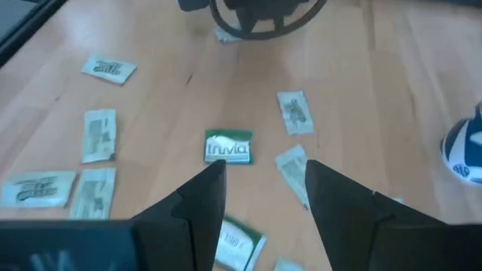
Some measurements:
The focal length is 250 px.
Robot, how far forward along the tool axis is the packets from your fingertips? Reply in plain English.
The approach-axis offset between the TCP and the packets is 14.1 centimetres.
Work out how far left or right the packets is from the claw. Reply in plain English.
Taken left-right from the claw, the packets are located 2.3 centimetres to the left.
